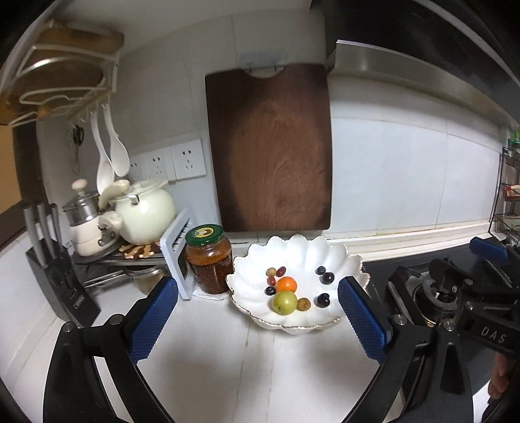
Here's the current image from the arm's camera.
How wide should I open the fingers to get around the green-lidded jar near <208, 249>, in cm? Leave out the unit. 9.3
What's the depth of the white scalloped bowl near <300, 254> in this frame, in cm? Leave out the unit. 50.2
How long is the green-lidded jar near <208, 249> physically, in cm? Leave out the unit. 15.9
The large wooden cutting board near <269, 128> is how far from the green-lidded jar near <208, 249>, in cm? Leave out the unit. 28.2
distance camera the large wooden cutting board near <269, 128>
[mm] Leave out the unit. 393
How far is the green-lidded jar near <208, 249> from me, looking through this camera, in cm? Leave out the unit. 39.0
